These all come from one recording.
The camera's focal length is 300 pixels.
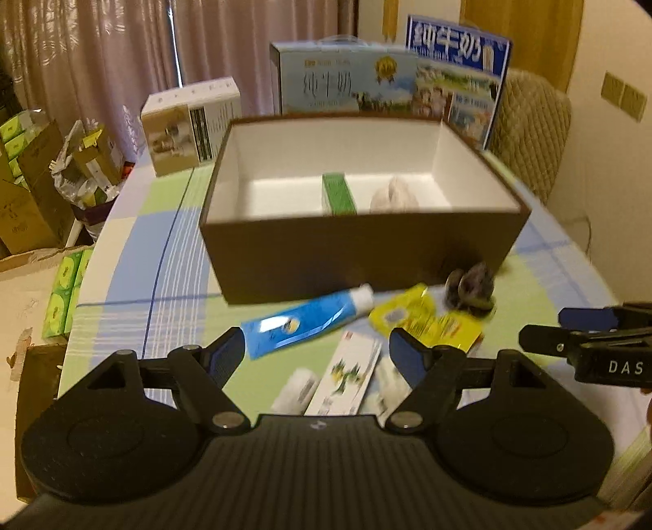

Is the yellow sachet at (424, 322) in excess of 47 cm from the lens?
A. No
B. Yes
A.
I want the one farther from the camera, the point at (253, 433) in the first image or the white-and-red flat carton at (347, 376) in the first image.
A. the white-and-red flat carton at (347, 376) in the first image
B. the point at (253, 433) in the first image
A.
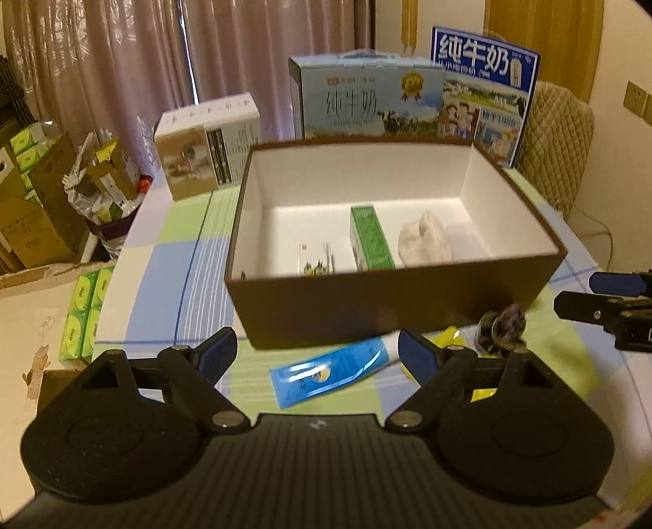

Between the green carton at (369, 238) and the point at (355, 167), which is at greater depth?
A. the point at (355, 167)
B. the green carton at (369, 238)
A.
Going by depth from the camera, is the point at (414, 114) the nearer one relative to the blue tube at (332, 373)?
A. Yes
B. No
B.
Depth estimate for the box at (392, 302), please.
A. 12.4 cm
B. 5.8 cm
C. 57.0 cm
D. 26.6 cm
D.
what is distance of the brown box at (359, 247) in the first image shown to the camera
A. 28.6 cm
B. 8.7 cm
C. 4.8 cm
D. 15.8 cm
A.
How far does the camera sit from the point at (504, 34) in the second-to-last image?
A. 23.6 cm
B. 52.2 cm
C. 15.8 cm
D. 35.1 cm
B.
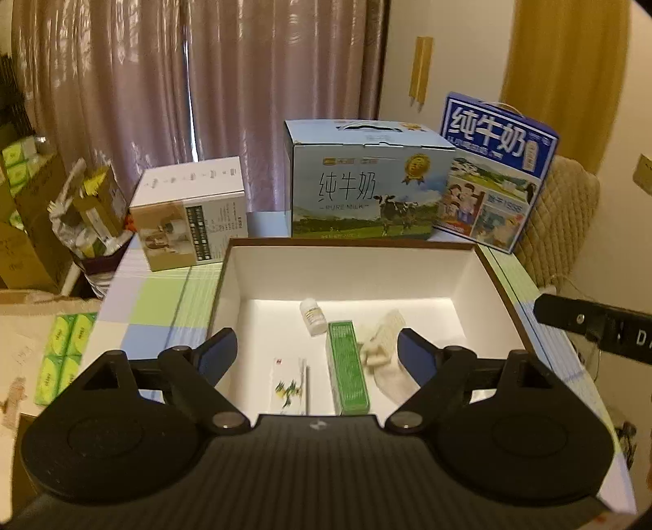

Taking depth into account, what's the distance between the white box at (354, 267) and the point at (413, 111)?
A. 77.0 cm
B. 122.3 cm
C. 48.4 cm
A.
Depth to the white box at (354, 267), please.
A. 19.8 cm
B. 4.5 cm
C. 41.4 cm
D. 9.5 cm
C.
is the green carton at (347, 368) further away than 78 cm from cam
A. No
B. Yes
A.
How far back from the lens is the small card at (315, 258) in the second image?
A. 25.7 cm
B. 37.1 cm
B.
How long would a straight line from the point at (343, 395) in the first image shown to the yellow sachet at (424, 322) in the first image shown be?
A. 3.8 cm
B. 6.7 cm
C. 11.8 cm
C.
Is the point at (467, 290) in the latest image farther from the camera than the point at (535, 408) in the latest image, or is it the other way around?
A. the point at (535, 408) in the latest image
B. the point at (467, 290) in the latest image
B.
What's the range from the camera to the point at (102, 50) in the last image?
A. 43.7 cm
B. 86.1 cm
B.
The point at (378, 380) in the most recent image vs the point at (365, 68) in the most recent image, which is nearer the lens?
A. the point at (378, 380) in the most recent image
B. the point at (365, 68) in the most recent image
A.
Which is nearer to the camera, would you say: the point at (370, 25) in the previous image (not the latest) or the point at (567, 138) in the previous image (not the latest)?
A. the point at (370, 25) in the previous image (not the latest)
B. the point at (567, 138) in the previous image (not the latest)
B.
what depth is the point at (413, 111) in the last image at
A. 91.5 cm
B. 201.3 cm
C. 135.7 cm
A.
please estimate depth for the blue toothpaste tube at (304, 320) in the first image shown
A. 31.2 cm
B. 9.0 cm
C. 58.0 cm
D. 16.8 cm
A.
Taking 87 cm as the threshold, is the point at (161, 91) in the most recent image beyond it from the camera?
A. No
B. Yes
B.
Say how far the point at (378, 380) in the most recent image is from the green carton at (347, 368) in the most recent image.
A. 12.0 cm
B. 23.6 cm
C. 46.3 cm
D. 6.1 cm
D.
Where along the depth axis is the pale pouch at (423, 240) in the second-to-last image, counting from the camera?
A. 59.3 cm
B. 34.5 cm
B.
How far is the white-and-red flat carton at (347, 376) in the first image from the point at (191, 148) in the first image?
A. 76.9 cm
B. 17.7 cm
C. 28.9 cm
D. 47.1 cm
D.
